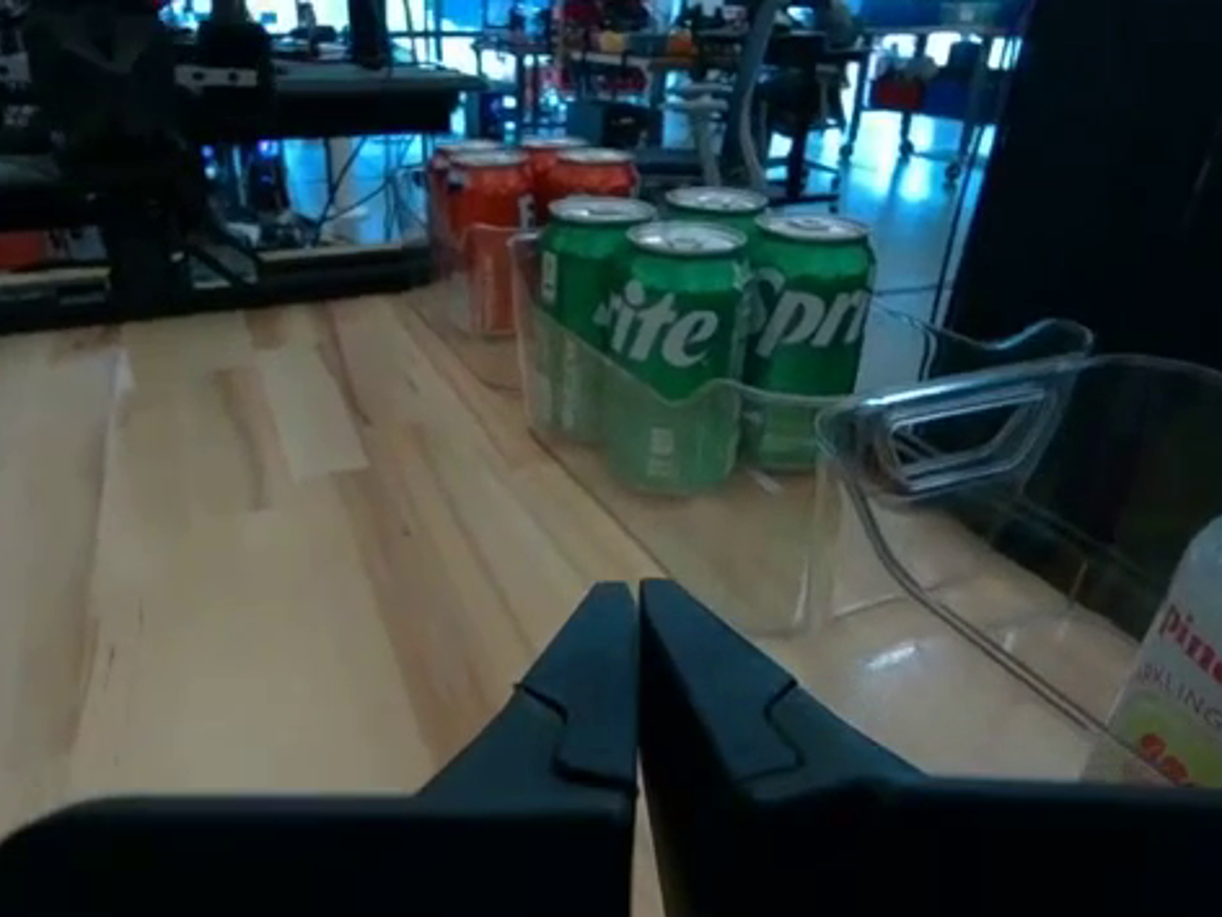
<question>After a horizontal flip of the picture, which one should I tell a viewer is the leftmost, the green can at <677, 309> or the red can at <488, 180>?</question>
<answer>the green can</answer>
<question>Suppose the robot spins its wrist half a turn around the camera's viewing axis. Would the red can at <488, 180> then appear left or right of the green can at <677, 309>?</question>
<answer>right</answer>
